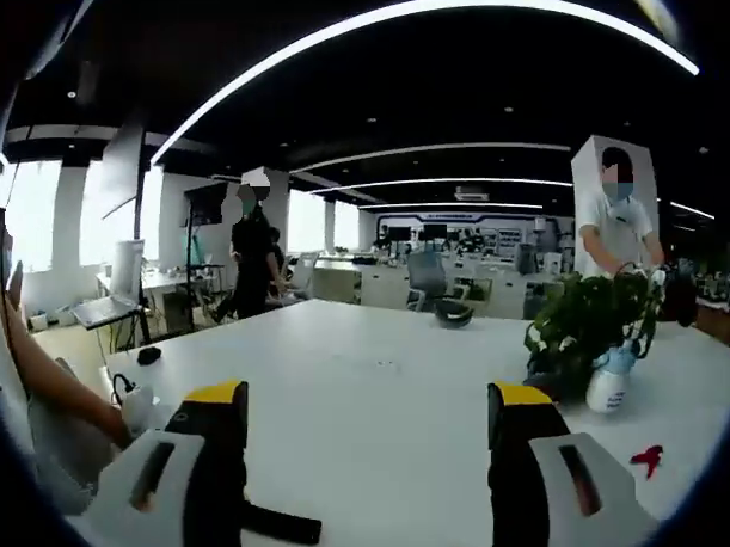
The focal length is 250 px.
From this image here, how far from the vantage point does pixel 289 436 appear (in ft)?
1.193

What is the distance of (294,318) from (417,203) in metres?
3.967

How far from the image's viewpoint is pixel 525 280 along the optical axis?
7.364 ft

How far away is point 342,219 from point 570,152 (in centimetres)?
414.5

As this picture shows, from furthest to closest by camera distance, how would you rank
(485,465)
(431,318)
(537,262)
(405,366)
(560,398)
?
(537,262) > (431,318) > (405,366) > (560,398) > (485,465)

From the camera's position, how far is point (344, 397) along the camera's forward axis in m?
0.507

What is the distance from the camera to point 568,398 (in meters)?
0.376

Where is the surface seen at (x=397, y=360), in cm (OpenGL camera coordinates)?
(9.2, -25.0, -69.5)

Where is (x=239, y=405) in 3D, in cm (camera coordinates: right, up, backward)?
(-5.4, -5.7, -8.8)

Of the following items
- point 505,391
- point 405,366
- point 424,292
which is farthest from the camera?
point 424,292

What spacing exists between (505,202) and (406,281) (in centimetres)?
297.2

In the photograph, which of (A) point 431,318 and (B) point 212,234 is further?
(B) point 212,234

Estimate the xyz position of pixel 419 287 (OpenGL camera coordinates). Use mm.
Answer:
(515, -130, -2332)

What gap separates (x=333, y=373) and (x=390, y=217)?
4263 millimetres

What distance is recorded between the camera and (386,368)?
2.111ft

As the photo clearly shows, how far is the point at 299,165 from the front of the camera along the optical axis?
13.872 feet

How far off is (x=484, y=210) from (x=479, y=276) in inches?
89.67

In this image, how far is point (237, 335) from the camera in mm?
846

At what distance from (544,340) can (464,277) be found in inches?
89.18

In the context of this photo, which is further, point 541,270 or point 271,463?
point 541,270

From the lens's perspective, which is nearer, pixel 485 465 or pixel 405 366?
pixel 485 465

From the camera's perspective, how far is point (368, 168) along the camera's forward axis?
4.495m

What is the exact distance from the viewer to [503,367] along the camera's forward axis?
589 millimetres
